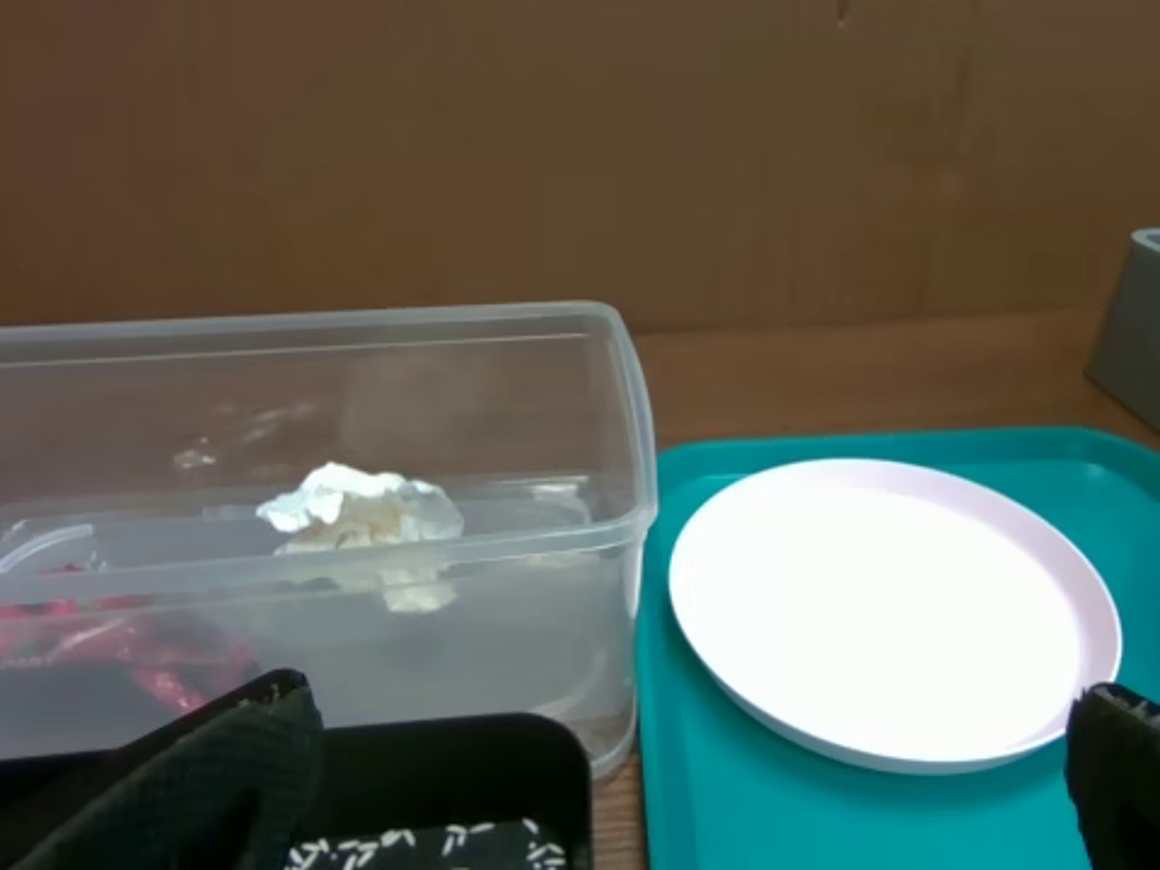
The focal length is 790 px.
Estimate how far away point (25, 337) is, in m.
0.344
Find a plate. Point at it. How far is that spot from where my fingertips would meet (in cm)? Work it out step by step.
Where the fingertips would meet: at (691, 715), depth ≈ 9.5 cm
Plate: at (897, 615), depth ≈ 34.0 cm
Ahead = object depth − fingertip depth = 34.0 − 9.5 = 24.5 cm
Right of the fingertips ≈ 8.7 cm
Down from the fingertips ≈ 4.3 cm
Straight-line distance = √(ahead² + right² + down²) = √(24.5² + 8.7² + 4.3²) = 26.4 cm
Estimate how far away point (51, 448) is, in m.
0.372
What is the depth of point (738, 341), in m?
0.606
